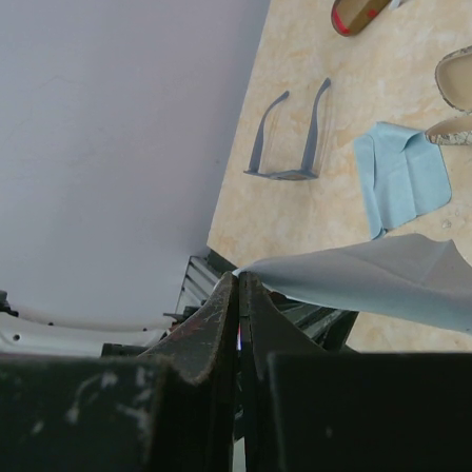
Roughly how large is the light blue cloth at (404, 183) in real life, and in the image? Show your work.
Physical size ≈ 11.1 cm
Edges: (393, 124), (412, 220)
Size in the image = sqrt((412 - 393)^2 + (220 - 124)^2) = 98 px
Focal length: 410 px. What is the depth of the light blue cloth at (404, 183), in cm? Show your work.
Distance = focal length * physical size / size in the image = 410 * 11.1 / 98 = 46.4 cm
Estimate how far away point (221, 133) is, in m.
0.869
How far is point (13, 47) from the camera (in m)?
0.668
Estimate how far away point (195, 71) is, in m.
0.815
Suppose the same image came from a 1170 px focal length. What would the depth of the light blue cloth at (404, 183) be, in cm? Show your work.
Distance = focal length * physical size / size in the image = 1170 * 11.1 / 98 = 132.5 cm
